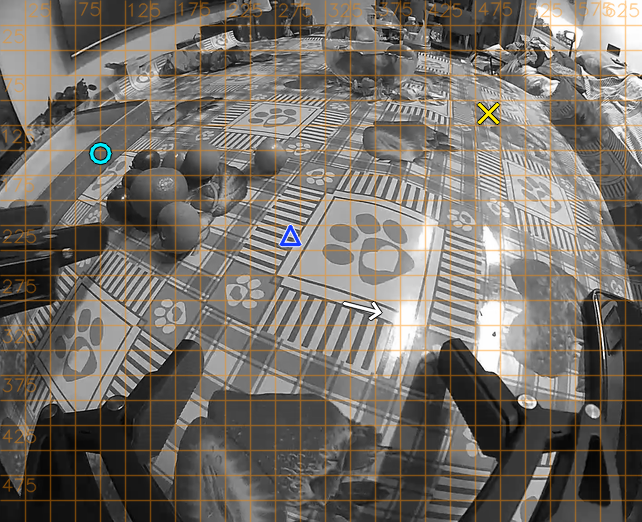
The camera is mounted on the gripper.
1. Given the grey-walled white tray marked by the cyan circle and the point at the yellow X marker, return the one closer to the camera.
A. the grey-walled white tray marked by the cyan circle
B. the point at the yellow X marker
A
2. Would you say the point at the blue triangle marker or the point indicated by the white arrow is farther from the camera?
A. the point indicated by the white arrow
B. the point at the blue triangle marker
B
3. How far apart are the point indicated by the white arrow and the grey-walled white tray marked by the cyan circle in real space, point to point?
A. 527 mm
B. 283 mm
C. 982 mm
B
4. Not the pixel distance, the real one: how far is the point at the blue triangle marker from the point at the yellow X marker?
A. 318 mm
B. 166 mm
A
